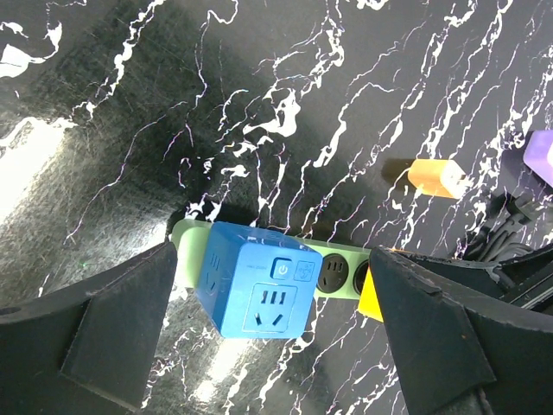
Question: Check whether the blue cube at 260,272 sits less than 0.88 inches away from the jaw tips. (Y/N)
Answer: N.

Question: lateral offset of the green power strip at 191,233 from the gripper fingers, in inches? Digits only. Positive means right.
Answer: -2.3

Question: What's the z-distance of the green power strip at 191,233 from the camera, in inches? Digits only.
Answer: 9.3

